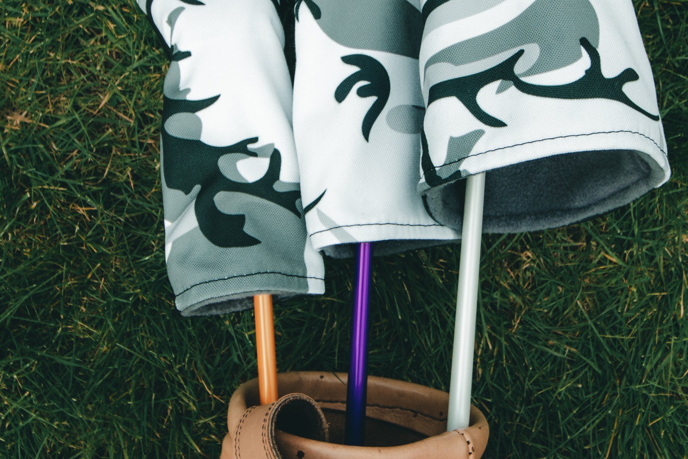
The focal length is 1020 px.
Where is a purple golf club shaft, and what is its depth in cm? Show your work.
Position in the image: (359, 345)
Edge pixels: (354, 444), (364, 242)
Apparent size = sqrt((364 - 354)**2 + (444 - 242)**2) = 202 px
Real size ~ 12.4 cm
Distance = focal length * real size / apparent size = 1020 * 12.4 / 202 = 62.6 cm
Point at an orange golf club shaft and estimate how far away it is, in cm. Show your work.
Position in the image: (265, 345)
Edge pixels: (262, 292), (268, 402)
Apparent size = sqrt((268 - 262)**2 + (402 - 292)**2) = 110 px
Real size ~ 6.8 cm
Distance = focal length * real size / apparent size = 1020 * 6.8 / 110 = 63.1 cm
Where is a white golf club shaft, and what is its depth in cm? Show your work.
Position in the image: (467, 304)
Edge pixels: (457, 427), (477, 174)
Apparent size = sqrt((477 - 457)**2 + (427 - 174)**2) = 254 px
Real size ~ 14.5 cm
Distance = focal length * real size / apparent size = 1020 * 14.5 / 254 = 58.2 cm
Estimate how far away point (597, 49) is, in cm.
54.6
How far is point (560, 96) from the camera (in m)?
0.538
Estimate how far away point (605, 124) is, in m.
0.533
